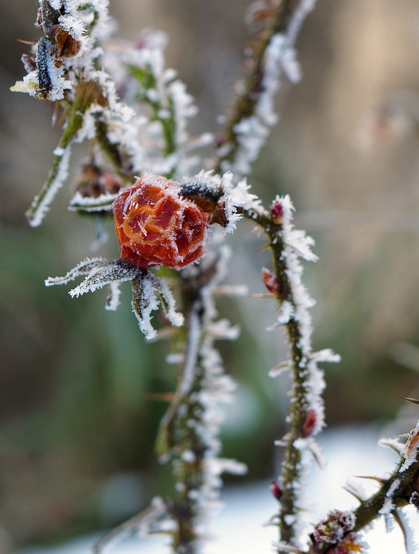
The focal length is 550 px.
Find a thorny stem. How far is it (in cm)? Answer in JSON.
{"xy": [298, 377], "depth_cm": 9.0}
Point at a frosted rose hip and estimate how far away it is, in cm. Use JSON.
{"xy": [159, 224], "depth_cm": 7.8}
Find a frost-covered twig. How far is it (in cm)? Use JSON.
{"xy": [297, 355], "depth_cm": 8.9}
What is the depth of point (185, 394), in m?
0.121
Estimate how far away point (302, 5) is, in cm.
11.4
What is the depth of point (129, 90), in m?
0.125
